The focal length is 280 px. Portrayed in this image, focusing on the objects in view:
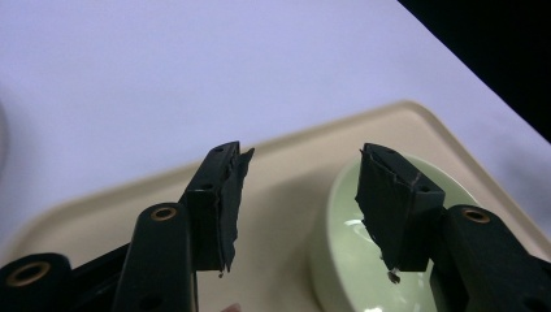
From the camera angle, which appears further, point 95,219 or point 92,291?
point 95,219

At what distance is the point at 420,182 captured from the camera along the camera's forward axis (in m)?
0.076

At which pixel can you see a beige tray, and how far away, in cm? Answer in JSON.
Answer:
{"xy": [390, 112], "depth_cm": 30.7}

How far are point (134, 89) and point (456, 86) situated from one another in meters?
0.427

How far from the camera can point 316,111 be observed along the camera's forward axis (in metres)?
0.277

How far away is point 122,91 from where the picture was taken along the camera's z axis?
0.214 m

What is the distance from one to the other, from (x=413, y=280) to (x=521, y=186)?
0.748ft

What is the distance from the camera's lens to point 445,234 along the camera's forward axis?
69mm

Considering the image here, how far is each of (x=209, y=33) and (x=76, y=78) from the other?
0.433 ft

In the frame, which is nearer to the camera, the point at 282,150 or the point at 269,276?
the point at 269,276

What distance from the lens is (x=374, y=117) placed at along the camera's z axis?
29.3 cm

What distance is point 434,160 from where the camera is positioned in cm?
29.4

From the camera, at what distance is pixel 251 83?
0.875 ft

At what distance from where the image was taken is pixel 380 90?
0.335 meters

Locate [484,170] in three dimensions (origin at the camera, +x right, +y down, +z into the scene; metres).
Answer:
(0.221, 0.016, 0.297)

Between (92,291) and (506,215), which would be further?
(506,215)

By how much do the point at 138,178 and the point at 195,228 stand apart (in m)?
0.126

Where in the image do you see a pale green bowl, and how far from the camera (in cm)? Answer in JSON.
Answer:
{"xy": [338, 217], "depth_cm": 20.5}

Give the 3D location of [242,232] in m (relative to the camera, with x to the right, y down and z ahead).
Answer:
(-0.022, 0.049, 0.183)
